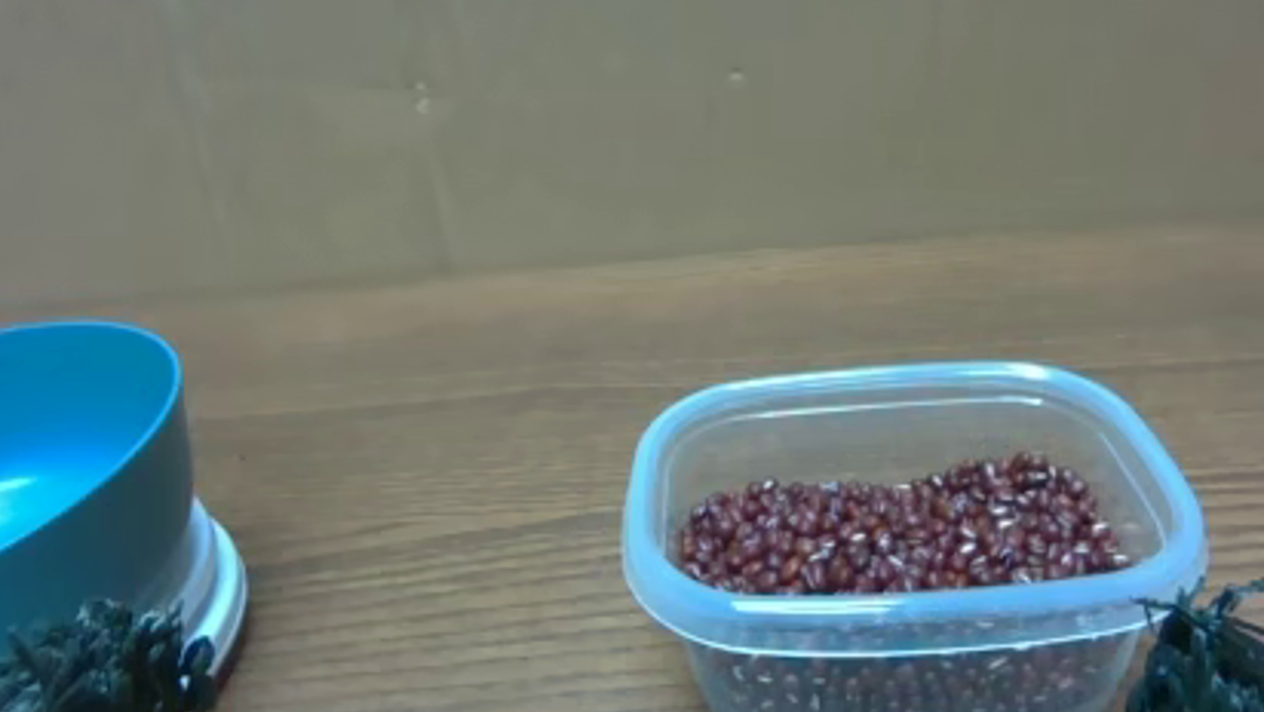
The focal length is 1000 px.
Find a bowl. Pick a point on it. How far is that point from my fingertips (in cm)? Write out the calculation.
Where the fingertips would meet: at (664, 659), depth ≈ 9.5 cm
Bowl: at (924, 670), depth ≈ 25.9 cm
Ahead = object depth - fingertip depth = 25.9 - 9.5 = 16.4 cm
Right of the fingertips ≈ 6.7 cm
Down from the fingertips ≈ 6.3 cm
Total distance = √(ahead² + right² + down²) = √(16.4² + 6.7² + 6.3²) = 18.8 cm
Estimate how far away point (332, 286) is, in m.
0.647
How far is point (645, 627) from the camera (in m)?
0.347
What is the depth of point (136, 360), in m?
0.361
